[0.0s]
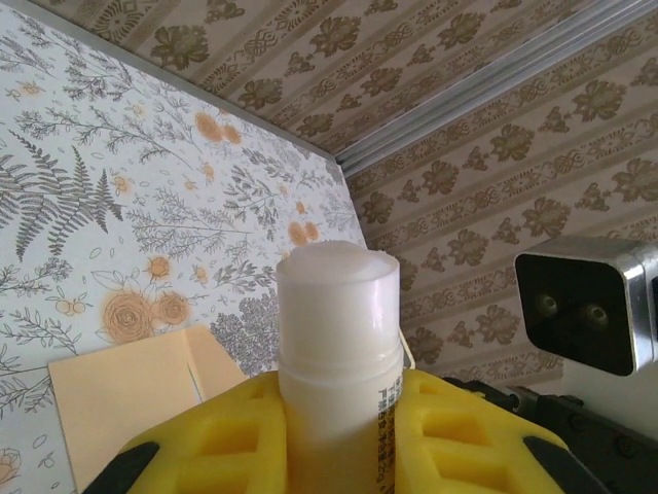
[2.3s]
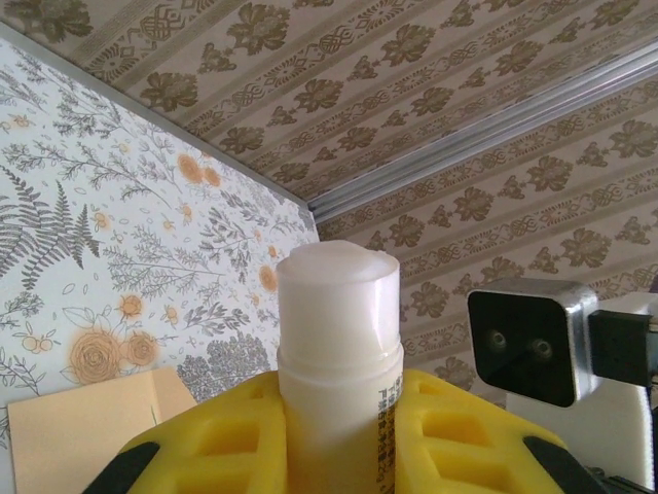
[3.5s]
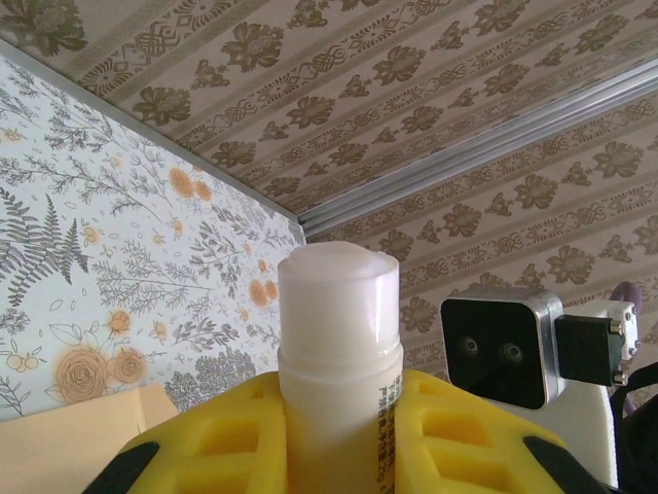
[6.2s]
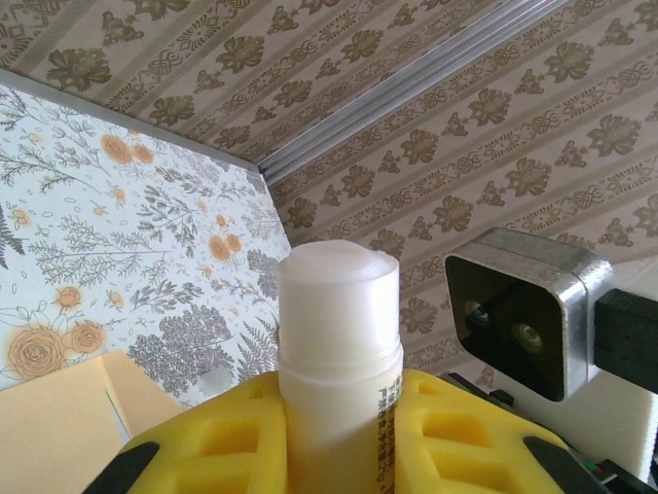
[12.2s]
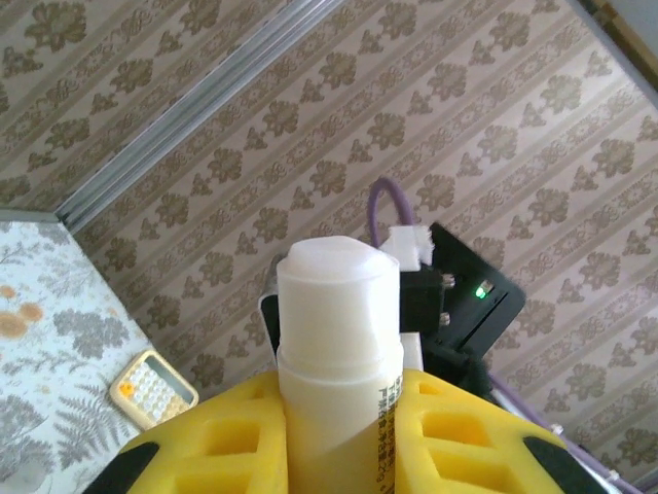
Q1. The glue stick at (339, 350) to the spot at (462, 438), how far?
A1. Roughly 2.8 centimetres

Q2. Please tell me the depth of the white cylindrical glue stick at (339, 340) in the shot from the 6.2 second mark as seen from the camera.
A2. Roughly 6.8 centimetres

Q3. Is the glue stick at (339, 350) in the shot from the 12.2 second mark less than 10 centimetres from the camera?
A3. Yes

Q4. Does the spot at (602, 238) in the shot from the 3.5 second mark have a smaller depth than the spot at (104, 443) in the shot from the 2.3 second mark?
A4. No

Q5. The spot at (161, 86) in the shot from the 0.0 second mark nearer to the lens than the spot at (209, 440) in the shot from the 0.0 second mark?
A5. No

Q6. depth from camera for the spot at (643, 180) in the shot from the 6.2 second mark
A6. Roughly 60.7 centimetres

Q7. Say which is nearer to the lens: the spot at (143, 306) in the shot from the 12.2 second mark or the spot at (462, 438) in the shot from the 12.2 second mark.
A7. The spot at (462, 438) in the shot from the 12.2 second mark

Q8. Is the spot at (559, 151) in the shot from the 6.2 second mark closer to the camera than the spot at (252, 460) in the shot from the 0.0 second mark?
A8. No

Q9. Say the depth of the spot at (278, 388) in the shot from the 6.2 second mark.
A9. Roughly 8.3 centimetres

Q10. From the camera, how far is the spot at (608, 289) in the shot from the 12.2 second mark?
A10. Roughly 69.3 centimetres

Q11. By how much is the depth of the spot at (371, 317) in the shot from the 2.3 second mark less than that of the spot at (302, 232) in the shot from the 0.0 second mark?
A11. 51.0 centimetres

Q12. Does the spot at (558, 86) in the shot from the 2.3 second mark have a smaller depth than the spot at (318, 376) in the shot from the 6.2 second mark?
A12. No

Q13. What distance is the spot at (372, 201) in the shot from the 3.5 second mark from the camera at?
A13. Roughly 82.6 centimetres

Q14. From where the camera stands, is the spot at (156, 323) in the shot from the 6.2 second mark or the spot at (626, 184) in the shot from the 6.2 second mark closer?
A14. The spot at (156, 323) in the shot from the 6.2 second mark

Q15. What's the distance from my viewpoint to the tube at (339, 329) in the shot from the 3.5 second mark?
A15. Roughly 6.8 centimetres

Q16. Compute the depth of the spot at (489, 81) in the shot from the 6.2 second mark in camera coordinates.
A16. Roughly 69.8 centimetres

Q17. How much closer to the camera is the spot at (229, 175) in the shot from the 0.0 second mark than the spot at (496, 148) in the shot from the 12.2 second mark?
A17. 21.6 centimetres

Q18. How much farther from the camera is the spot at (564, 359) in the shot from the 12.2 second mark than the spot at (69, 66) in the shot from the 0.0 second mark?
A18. 34.9 centimetres

